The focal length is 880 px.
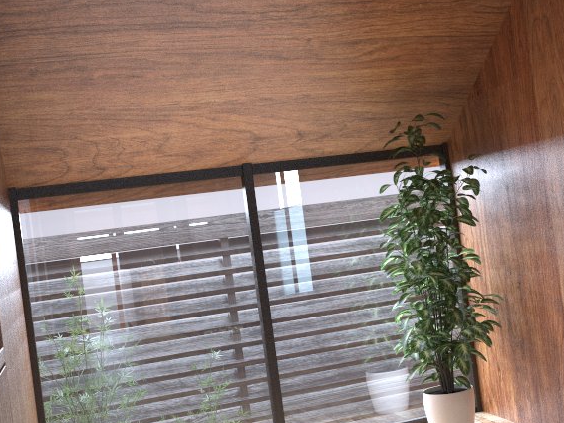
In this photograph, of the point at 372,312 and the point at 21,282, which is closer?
the point at 21,282

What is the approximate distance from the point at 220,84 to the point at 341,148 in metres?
0.94

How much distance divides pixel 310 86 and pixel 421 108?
2.33 feet

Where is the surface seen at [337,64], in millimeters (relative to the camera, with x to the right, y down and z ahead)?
(267, -710, 4249)

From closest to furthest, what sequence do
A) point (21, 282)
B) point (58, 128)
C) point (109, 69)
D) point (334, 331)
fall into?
point (109, 69)
point (58, 128)
point (21, 282)
point (334, 331)

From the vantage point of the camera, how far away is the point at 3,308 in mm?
3145

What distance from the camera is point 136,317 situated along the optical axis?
4612mm

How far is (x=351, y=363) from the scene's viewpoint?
16.0 feet

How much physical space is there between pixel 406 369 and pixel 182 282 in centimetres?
135

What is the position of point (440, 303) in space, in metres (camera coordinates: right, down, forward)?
(0.81, 0.47, 4.44)

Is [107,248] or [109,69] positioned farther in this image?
[107,248]

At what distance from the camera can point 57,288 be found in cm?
453

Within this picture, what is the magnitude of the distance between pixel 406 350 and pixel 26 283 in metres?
1.92

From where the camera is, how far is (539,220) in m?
4.14

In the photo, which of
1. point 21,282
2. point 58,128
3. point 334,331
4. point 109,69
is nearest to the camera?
point 109,69

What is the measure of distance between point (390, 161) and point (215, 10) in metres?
1.60

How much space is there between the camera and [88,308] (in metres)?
4.56

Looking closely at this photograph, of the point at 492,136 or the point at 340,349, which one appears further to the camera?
the point at 340,349

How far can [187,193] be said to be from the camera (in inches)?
185

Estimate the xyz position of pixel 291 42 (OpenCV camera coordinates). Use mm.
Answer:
(45, -774, 4051)

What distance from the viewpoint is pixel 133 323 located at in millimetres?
4609

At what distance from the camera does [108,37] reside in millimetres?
3782

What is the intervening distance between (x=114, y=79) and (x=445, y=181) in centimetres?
171
